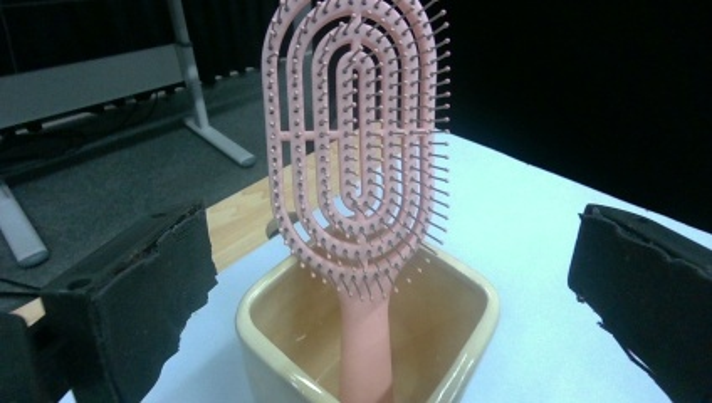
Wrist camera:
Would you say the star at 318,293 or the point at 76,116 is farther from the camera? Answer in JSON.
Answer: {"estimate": null}
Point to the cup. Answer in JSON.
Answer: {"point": [437, 323]}
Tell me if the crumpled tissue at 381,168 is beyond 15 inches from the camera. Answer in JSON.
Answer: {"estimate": null}
